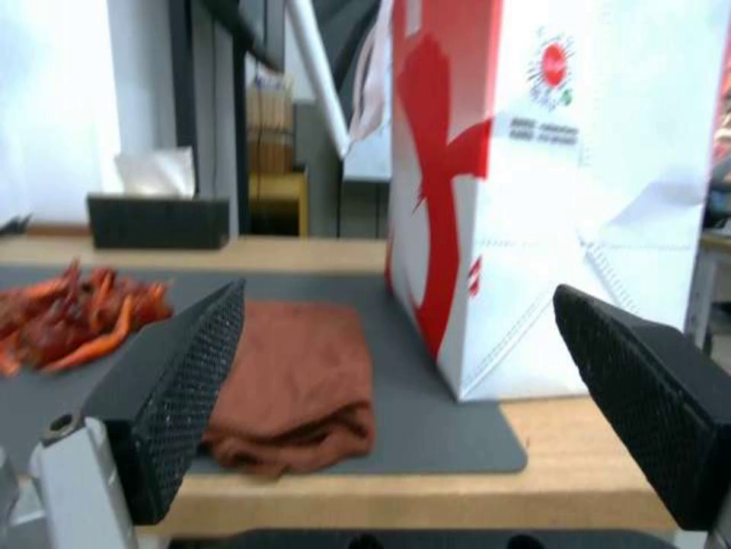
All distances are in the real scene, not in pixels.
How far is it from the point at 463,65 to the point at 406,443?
20.9cm

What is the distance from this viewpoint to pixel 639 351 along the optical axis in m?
0.09

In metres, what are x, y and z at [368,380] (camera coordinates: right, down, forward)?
(0.002, 0.059, 0.280)

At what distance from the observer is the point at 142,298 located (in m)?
0.38

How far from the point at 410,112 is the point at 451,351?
179mm

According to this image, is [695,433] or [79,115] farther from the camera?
[79,115]

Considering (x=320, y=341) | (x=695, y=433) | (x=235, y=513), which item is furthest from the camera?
(x=320, y=341)

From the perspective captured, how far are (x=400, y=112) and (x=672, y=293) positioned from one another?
0.28 metres

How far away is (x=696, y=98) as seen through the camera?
0.28m

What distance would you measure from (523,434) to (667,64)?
0.23 meters

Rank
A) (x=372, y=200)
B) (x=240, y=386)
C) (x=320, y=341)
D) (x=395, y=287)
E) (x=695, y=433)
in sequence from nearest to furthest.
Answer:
1. (x=695, y=433)
2. (x=240, y=386)
3. (x=320, y=341)
4. (x=395, y=287)
5. (x=372, y=200)

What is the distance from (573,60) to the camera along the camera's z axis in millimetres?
258

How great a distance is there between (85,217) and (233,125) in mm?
579

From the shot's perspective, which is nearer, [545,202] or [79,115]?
[545,202]

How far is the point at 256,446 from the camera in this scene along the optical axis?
22.2 centimetres

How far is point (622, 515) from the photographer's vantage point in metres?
0.23

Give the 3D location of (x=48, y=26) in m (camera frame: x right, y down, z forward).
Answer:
(-0.650, -0.385, 0.755)

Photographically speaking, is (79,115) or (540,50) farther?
(79,115)

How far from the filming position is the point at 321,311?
39.9 centimetres

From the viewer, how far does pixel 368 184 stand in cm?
276.6

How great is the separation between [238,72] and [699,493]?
145.4 cm

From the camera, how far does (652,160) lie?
0.933 feet

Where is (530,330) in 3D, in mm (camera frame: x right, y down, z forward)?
(129, 32, 291)
